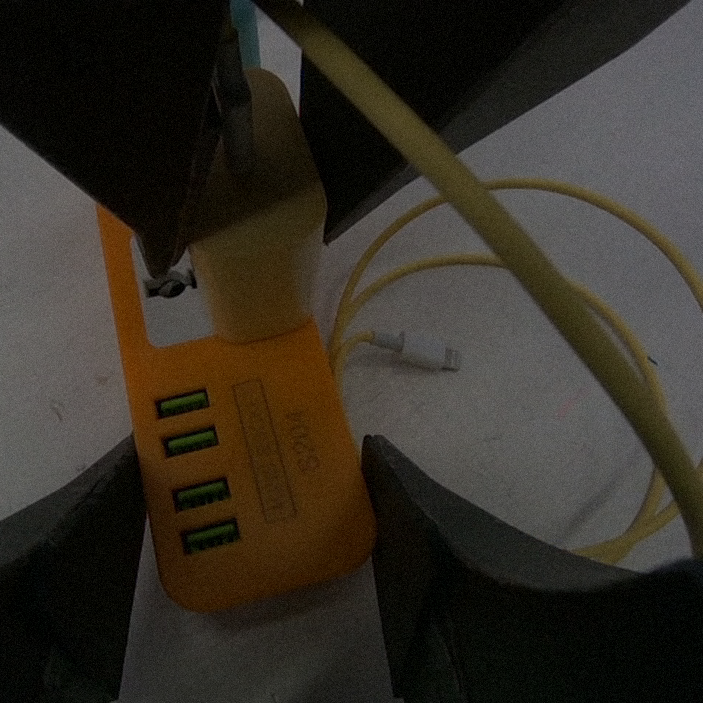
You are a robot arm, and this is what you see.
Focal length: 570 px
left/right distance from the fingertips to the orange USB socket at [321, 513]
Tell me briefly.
14 millimetres right to line up with the orange USB socket at [321, 513].

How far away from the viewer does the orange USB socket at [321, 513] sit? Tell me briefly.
122 millimetres or so.

